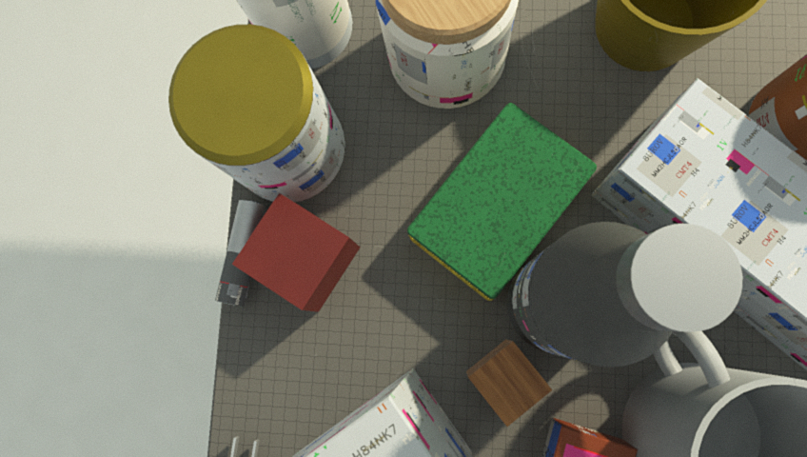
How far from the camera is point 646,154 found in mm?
350

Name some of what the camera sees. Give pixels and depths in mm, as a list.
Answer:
- mug (692, 402): 311 mm
- can (257, 112): 327 mm

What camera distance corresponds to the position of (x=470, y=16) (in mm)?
326

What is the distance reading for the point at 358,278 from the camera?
1.386 ft

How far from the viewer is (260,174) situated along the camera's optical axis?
0.35m

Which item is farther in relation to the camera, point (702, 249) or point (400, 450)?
point (400, 450)

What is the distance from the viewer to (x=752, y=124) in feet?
1.14

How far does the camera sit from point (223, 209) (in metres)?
1.34

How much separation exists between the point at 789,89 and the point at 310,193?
28.1cm

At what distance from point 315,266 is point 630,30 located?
0.721 ft

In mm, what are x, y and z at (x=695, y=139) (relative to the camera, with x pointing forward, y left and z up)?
(349, -153, 47)

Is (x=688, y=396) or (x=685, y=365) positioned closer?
(x=688, y=396)

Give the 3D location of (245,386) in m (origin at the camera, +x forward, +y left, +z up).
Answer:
(0.418, 0.100, -0.099)

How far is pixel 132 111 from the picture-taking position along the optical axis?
4.548 ft

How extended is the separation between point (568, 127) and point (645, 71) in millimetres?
62

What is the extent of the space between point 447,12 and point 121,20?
1.30 m

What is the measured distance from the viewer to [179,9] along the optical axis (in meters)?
1.41

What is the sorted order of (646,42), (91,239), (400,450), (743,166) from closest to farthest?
(400,450), (743,166), (646,42), (91,239)
